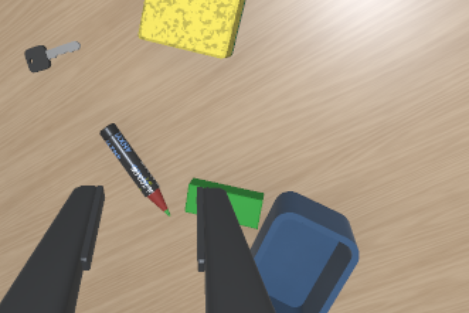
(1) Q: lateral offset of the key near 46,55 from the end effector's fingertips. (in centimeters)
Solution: 11.4 centimeters to the left or so.
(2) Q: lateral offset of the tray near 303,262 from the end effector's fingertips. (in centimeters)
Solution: 10.4 centimeters to the right or so.
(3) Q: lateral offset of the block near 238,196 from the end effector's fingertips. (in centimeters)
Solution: 4.9 centimeters to the right or so.
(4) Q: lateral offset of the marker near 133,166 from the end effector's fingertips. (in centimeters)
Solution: 3.6 centimeters to the left or so.
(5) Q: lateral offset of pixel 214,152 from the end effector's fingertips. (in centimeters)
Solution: 3.1 centimeters to the right or so.
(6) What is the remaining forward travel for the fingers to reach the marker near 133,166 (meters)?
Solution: Something like 0.156 meters.
